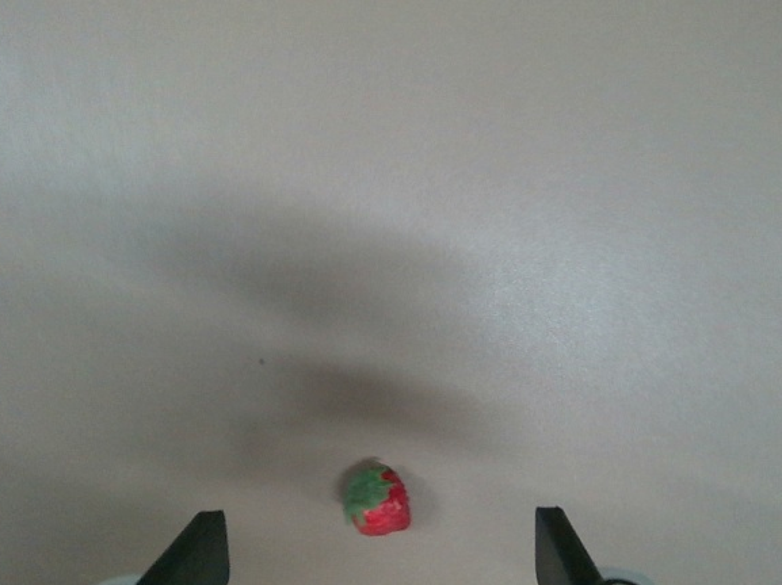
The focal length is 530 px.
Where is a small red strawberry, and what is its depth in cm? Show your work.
Location: (376, 494)
Edges: (366, 469), (384, 534)
Apparent span = sqrt((384 - 366)^2 + (534 - 469)^2) = 67 px
Physical span ≈ 3.2 cm
Distance from the camera = focal length * physical span / apparent span = 530 * 3.2 / 67 = 25.3 cm
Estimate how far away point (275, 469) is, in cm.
27.2
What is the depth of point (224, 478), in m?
0.273
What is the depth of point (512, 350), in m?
0.264
